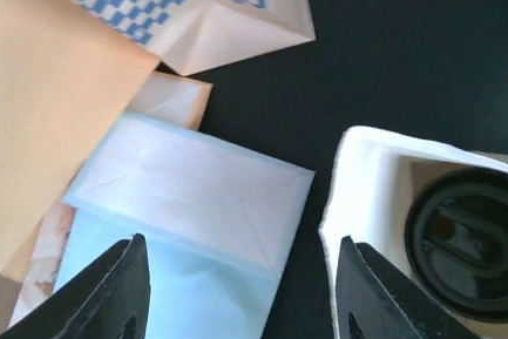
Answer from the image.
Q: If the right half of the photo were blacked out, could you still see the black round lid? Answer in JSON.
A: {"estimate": "no"}
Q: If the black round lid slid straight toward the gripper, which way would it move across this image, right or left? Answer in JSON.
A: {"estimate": "left"}
